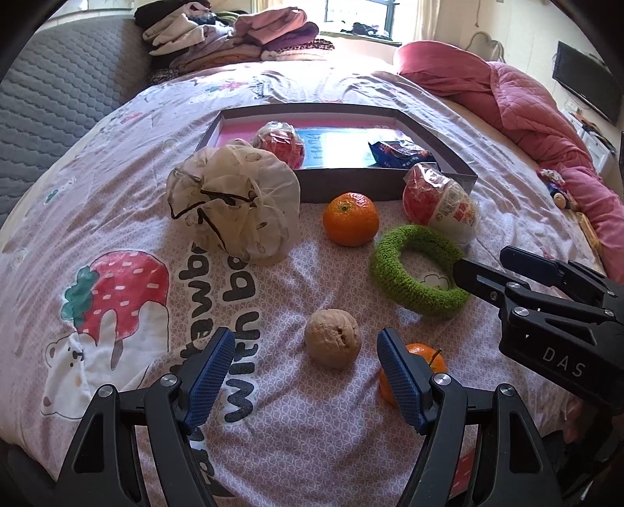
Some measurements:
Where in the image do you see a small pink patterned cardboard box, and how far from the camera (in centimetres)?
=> I can't tell, because I don't see any small pink patterned cardboard box.
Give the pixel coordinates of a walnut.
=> [332, 343]
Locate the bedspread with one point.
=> [117, 218]
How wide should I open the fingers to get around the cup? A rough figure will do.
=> I don't see the cup anywhere in the frame.
